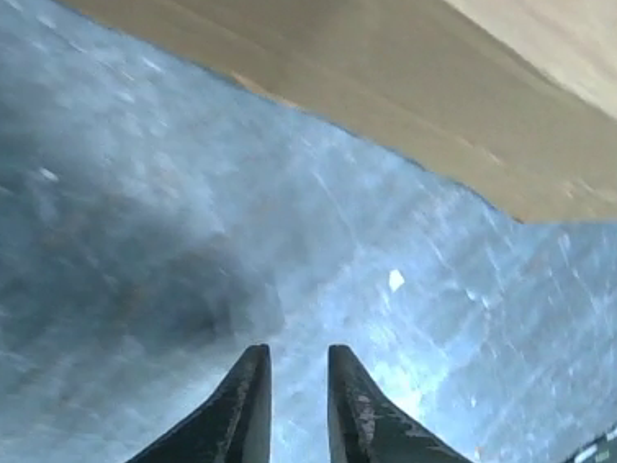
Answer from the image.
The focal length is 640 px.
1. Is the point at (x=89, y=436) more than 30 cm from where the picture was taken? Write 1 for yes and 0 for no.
0
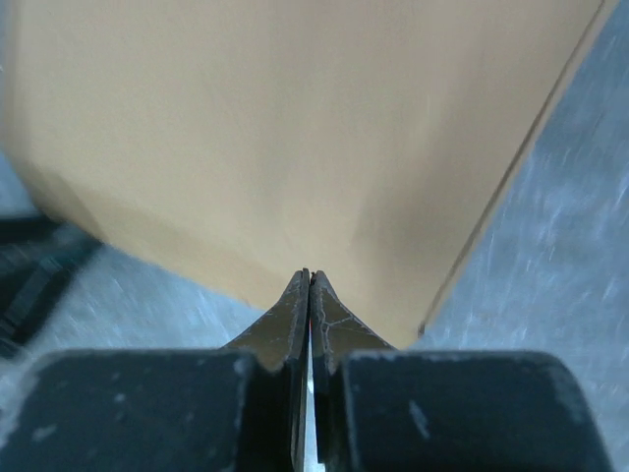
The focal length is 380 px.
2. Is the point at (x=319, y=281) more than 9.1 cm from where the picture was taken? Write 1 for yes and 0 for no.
1
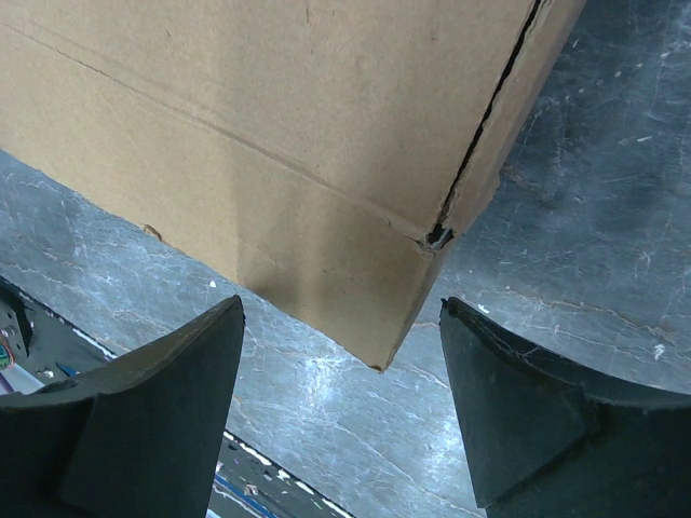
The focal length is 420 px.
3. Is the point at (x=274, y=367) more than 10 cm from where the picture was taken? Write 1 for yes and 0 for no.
1
